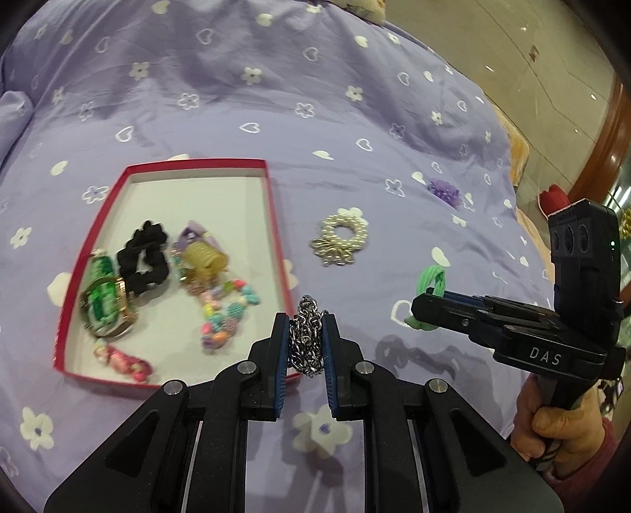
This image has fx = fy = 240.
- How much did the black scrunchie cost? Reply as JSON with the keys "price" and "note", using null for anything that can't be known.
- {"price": null, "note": "The photo can't show what the scrunchie cost."}
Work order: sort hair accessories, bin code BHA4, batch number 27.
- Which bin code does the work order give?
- Bin code BHA4
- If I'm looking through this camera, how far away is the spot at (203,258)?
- 189 millimetres.
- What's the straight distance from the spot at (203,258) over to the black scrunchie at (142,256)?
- 80 millimetres.
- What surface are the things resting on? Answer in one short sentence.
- They are on a purple cloth printed with hearts and flowers.
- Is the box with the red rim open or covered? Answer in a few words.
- Open, with no cover on.
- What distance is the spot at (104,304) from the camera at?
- 163 millimetres.
